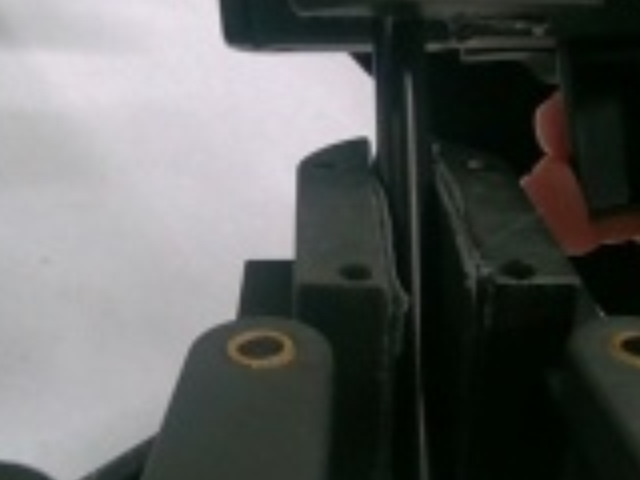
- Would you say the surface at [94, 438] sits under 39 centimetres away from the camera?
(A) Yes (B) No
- A
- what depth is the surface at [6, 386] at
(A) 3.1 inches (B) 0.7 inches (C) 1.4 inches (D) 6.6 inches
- D
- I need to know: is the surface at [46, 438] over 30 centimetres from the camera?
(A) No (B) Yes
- A
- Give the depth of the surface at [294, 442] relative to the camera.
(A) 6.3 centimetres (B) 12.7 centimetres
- A
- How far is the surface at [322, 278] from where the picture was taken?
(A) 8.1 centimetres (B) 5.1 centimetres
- A
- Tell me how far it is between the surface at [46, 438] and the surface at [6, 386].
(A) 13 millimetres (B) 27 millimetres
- A
